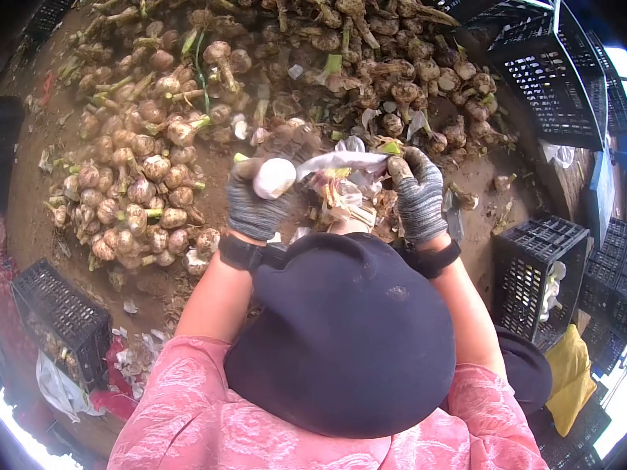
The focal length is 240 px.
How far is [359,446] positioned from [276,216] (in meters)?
0.267

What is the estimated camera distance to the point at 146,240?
41.2 centimetres

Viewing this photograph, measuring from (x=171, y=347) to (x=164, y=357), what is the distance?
1.7 centimetres

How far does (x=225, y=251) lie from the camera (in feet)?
0.959

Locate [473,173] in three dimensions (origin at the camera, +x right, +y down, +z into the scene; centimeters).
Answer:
(42.0, -16.8, 52.0)

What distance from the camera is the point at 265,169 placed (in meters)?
0.262

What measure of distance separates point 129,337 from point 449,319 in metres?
0.860

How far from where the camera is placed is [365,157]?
0.905 ft

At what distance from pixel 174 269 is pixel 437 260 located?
0.566 meters

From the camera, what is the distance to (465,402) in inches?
7.41

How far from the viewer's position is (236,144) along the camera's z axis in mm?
460

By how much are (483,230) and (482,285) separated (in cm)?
21.8

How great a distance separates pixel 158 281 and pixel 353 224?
50.8cm

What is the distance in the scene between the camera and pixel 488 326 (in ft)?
0.780

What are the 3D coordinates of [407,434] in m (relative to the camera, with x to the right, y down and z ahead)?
(0.070, 0.147, 0.122)

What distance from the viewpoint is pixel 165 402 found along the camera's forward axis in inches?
5.71

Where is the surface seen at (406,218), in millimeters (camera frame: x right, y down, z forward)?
(108, -20, 268)

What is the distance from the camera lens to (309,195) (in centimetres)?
49.5
